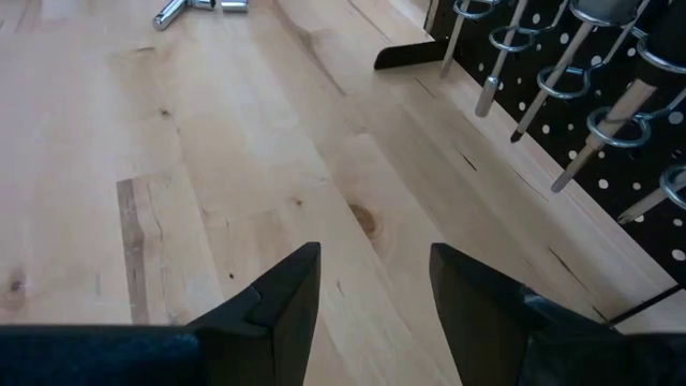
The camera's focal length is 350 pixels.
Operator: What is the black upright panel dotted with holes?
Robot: It is a pegboard with tools hanging on it.
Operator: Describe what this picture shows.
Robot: A gripper's two dark fingers are over a light wooden work surface, with tools hanging in metal rings on a black pegboard at the right and some shiny metal pieces at the top left.
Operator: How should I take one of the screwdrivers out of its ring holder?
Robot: Grip it by the handle and lift it straight up until the tip clears the ring.
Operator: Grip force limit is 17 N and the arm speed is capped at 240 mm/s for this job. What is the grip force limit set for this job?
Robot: The grip force limit is 17 N.
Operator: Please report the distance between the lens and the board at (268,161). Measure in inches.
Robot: 9.5 inches.
